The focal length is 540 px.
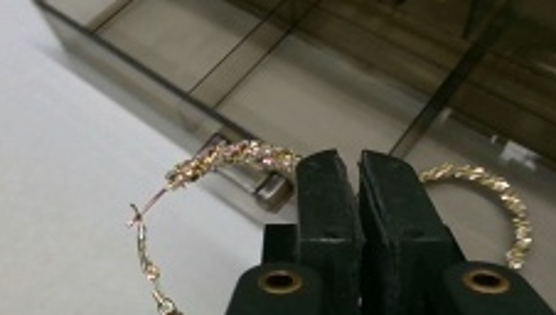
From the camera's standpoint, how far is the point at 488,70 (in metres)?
0.17

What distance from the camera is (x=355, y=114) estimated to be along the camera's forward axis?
0.664 feet

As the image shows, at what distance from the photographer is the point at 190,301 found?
170 millimetres

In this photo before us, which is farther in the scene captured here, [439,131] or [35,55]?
[35,55]

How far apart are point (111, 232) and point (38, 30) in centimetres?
11.4

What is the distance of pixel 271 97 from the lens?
8.30 inches

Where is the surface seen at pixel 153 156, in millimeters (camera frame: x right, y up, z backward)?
(-46, 0, -201)

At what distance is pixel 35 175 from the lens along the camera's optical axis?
0.20 metres

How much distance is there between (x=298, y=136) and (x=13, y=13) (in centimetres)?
15.3

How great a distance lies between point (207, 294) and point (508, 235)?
9.9cm

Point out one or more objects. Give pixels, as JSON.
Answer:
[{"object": "gold hoop earring", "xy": [205, 188]}]

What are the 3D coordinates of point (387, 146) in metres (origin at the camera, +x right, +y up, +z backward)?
(0.040, 0.004, -0.194)

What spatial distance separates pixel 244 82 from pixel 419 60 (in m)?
0.07

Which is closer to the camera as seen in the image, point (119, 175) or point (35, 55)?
point (119, 175)

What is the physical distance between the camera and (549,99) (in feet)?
0.54

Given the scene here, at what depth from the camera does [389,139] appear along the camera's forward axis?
0.642ft

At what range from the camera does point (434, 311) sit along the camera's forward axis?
7.0cm

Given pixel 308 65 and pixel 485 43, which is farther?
pixel 308 65
